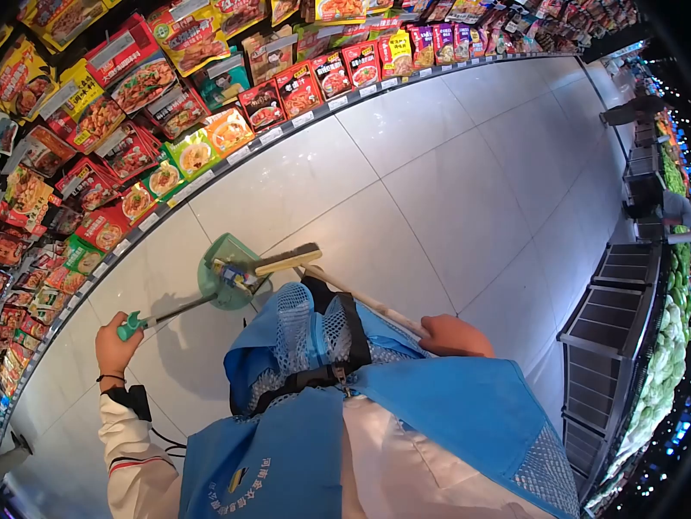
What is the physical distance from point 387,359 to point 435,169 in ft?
3.89

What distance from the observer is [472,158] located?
1.32 metres

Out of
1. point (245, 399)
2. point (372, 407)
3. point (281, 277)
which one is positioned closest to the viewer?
point (372, 407)

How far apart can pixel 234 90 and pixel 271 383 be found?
2.893ft

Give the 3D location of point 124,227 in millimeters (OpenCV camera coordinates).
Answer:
(-867, -136, 772)

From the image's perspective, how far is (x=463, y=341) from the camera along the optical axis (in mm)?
348

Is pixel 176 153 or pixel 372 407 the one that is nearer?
pixel 372 407

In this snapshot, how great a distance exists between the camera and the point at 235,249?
1.07 metres

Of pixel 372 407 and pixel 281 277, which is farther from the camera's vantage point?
pixel 281 277

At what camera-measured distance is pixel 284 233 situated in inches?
45.11

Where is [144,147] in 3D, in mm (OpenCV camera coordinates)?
(-620, -363, 600)

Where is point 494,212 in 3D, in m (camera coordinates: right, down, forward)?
(0.864, -0.273, 1.347)

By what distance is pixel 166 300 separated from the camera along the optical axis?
98.1cm

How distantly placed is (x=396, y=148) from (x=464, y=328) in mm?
1093

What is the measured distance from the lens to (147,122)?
600 mm

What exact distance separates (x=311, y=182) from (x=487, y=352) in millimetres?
1011

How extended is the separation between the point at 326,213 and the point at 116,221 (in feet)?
3.02

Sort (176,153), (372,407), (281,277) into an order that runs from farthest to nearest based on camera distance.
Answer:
(281,277), (176,153), (372,407)

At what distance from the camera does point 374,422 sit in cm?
16.2

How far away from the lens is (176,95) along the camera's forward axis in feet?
1.58

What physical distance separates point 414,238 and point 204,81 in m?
1.08

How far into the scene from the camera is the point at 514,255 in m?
1.36
